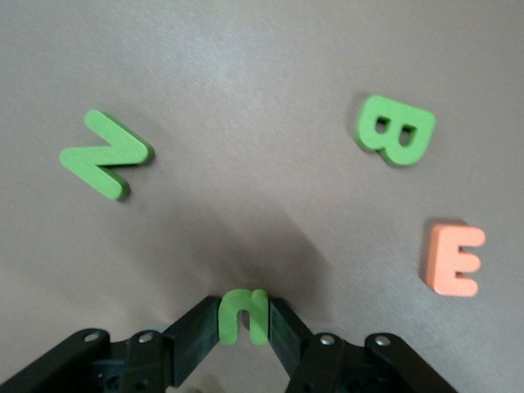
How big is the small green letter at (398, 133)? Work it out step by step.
Real span ~ 3.2 cm
Edge pixels: (357, 121), (428, 143)
Apparent span = sqrt((428 - 357)**2 + (143 - 121)**2) = 74 px
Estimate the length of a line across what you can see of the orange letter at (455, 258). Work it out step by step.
Real span ~ 3.2 cm
Edge pixels: (451, 295), (459, 226)
Apparent span = sqrt((459 - 451)**2 + (295 - 226)**2) = 69 px
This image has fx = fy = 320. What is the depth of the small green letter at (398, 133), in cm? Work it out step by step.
Depth = focal length * real span / apparent span = 320 * 3.2 / 74 = 13.8 cm
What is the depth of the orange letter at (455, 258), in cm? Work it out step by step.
Depth = focal length * real span / apparent span = 320 * 3.2 / 69 = 14.8 cm
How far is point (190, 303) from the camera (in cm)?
15.2
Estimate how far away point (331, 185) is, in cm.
14.6
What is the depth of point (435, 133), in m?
0.14
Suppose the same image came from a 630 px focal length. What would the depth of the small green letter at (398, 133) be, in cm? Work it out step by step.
Depth = focal length * real span / apparent span = 630 * 3.2 / 74 = 27.2 cm
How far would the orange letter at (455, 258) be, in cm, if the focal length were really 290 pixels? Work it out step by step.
Depth = focal length * real span / apparent span = 290 * 3.2 / 69 = 13.4 cm
